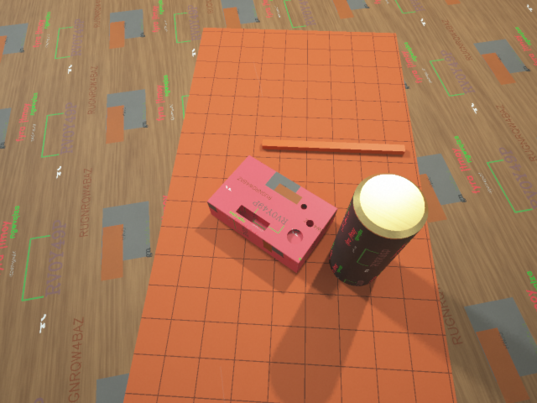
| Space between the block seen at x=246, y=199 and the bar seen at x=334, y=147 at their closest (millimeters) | 33 mm |
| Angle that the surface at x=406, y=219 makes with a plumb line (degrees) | 90° |
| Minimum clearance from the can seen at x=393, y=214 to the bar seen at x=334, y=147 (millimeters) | 112 mm |
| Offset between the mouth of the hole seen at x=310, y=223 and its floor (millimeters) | 14 mm |
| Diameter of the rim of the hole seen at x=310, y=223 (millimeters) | 8 mm |
